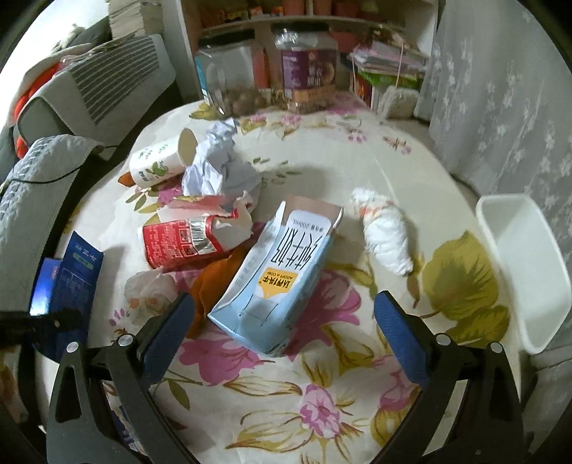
point [407, 389] range from camera: 4.5 inches.
point [275, 420] depth value: 4.4 inches.
point [290, 107] depth value: 12.9 inches.
nearer of point [275, 281] and point [219, 182]: Point [275, 281].
